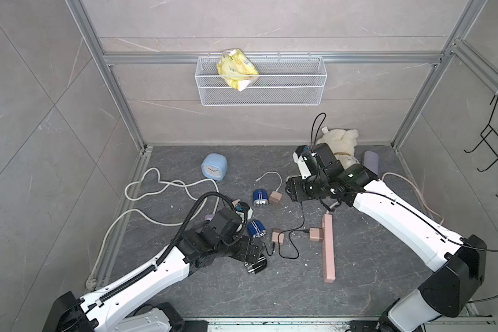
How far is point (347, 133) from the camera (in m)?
1.125
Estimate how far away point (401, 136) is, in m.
1.210
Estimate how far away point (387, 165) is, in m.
1.164
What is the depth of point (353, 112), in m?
1.125
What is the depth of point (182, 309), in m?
0.801
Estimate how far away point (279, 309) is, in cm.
80.1
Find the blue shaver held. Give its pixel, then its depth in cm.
(261, 197), 101.3 cm
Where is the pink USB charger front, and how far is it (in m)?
(275, 196), 1.025 m
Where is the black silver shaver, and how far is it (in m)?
(262, 262), 0.858 m
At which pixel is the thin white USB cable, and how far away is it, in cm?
(258, 179), 109.2 cm
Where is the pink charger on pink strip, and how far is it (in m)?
(316, 234), 0.927 m
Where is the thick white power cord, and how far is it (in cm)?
(150, 219), 96.9 cm
